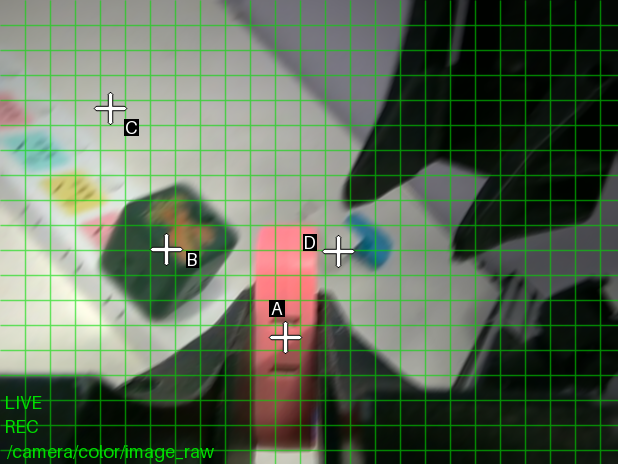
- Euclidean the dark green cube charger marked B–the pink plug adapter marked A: 17.1 cm
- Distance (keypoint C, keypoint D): 26.3 cm
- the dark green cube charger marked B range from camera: 25.5 cm
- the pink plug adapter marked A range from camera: 10.1 cm
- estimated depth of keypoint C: 45.0 cm
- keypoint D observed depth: 46.0 cm
